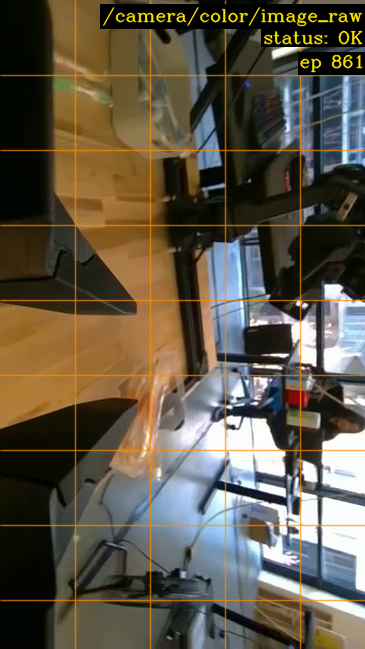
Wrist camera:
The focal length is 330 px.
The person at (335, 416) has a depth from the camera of 255 cm.
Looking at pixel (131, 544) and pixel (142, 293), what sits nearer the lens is pixel (142, 293).
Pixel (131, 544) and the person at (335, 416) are 173 cm apart.
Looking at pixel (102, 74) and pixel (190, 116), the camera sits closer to pixel (102, 74).
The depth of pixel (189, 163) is 78 cm.
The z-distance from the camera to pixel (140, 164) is 62 cm.
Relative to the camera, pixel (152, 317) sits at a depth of 67 cm.
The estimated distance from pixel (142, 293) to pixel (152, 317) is 6 cm.
